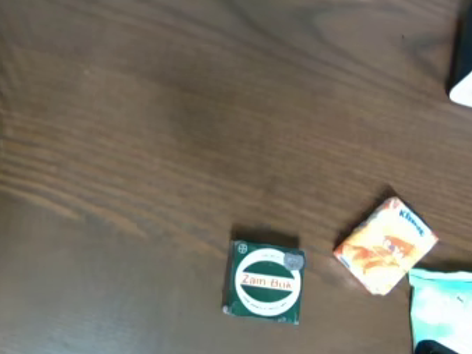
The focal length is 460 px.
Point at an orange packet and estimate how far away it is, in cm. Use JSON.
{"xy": [391, 241], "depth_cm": 38.9}
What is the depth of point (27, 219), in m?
0.40
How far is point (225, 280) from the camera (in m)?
0.40
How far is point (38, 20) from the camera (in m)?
0.43
